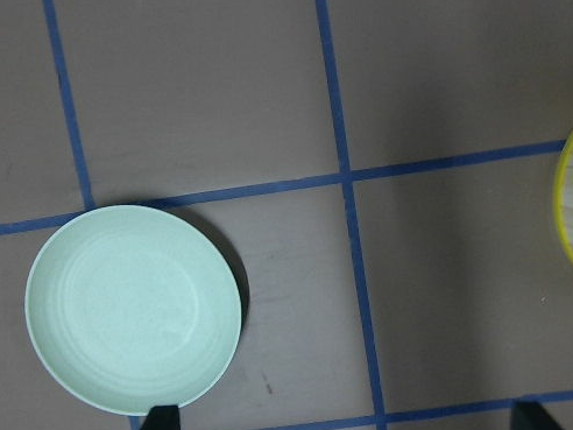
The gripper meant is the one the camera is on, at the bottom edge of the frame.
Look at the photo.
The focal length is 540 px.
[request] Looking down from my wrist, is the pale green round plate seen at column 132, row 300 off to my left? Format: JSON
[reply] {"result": true}
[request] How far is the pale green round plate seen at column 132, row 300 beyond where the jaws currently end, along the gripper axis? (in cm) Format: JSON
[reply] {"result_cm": 35.4}
